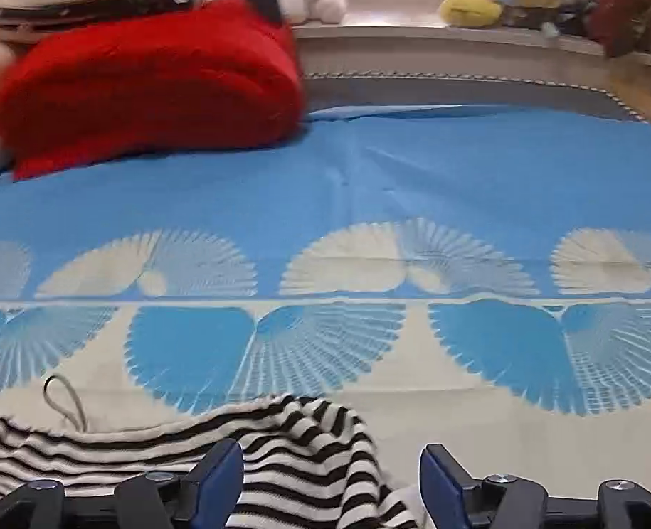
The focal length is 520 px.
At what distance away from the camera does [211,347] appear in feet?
1.595

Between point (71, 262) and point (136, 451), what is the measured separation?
38.0 cm

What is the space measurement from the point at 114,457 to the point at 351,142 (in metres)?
0.702

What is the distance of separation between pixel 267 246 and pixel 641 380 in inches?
17.15

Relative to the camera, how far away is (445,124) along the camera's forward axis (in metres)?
0.989

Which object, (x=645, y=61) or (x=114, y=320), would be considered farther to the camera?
(x=645, y=61)

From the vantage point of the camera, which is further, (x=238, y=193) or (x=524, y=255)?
(x=238, y=193)

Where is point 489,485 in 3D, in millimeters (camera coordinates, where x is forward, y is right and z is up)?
(89, 31, -41)

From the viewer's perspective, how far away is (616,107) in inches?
45.33

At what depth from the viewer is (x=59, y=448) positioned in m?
0.349

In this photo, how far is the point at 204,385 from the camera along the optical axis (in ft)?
1.458

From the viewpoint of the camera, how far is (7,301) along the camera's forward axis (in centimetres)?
57.3

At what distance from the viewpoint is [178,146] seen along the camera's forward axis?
935mm

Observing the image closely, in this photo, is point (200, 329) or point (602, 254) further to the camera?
point (602, 254)

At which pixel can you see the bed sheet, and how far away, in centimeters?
[480,186], 74.8 centimeters

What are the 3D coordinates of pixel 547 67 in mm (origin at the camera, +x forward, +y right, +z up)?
(1289, 593, 550)

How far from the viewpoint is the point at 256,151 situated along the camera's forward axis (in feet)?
3.009

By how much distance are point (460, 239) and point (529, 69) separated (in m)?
0.924
